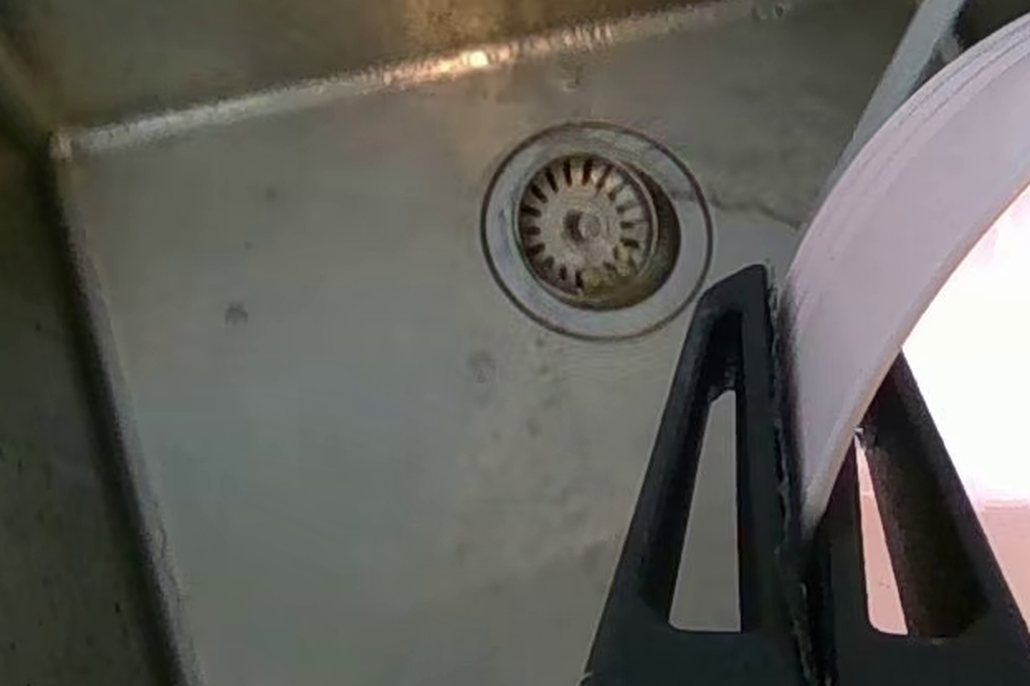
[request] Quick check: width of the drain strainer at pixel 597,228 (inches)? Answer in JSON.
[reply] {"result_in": 4.5}
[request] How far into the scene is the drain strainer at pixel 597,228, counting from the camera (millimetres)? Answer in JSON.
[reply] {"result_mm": 540}
